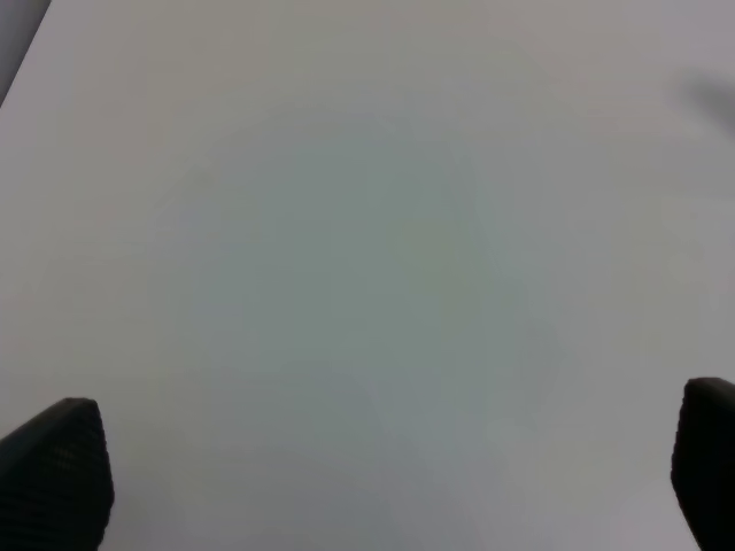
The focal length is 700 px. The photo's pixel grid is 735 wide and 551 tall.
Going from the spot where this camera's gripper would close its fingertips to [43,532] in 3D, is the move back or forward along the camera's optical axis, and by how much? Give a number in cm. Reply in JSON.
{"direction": "back", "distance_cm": 2.1}

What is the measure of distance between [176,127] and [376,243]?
0.530ft

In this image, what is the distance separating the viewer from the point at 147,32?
0.524 m

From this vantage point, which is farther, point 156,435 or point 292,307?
point 292,307

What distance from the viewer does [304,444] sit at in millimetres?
362

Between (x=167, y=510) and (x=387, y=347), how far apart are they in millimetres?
141

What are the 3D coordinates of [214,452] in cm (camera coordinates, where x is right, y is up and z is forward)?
(-8.0, -8.9, 35.8)

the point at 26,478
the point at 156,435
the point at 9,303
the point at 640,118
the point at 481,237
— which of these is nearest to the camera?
the point at 26,478

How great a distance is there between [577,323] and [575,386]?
0.041 m

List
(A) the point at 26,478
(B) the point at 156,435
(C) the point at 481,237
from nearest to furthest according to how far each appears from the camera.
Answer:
(A) the point at 26,478 → (B) the point at 156,435 → (C) the point at 481,237

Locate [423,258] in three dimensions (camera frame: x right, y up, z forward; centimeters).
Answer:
(3.2, 1.1, 42.9)

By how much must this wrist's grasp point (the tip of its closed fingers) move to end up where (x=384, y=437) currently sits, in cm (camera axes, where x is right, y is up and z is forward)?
(0.3, -5.6, 24.7)

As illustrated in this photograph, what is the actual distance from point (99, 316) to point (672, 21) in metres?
0.485

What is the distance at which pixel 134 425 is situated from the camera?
1.190ft

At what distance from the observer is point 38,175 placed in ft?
1.456

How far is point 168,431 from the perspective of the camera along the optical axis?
1.187 feet

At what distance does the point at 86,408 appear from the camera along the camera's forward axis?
0.371 ft

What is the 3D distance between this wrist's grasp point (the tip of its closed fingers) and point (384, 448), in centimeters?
25.1

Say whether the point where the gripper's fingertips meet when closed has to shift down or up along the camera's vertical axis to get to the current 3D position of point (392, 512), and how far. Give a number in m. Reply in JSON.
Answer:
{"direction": "down", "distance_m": 0.088}

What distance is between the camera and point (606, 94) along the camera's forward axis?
1.695 feet

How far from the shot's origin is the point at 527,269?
0.429m

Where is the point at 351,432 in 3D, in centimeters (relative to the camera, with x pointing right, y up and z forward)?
(-1.0, -8.1, 36.7)

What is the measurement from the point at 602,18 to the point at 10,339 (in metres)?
0.484

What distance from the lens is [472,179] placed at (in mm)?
466

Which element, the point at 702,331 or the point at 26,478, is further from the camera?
the point at 702,331

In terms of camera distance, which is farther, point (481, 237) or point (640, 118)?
point (640, 118)

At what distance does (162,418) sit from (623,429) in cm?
24.3
